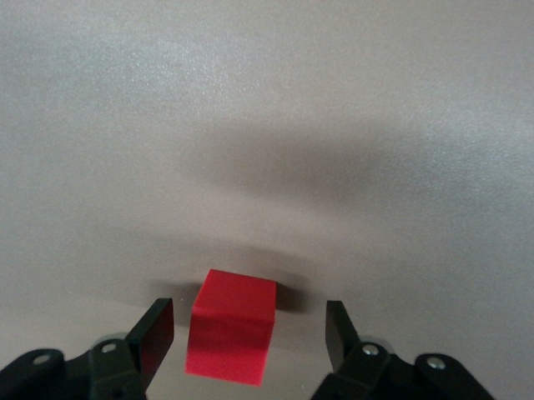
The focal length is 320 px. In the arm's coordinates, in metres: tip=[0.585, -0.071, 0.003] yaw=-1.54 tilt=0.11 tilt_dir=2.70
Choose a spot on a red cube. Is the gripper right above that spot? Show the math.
Red cube: at (229, 327)
Where the gripper would land: (249, 325)
Offset right in the picture ≈ -0.005 m
Offset up in the picture ≈ 0.016 m
Picture right, in the arm's axes = (cos(yaw), sin(yaw)) = (cos(-1.54), sin(-1.54)) = (0.031, -1.000)
Picture up, in the arm's axes = (-sin(yaw), cos(yaw)) = (1.000, 0.031)
Move = offset right × picture right + offset up × picture up = -0.005 × (0.031, -1.000) + 0.016 × (1.000, 0.031) = (0.016, 0.005) m
Target = tip + move = (0.585, -0.071) + (0.016, 0.005) = (0.601, -0.066) m
Length of the move = √(0.016² + 0.005²) = 0.017 m
Lined up (within 0.02 m)? 0.017 < 0.02, so yes
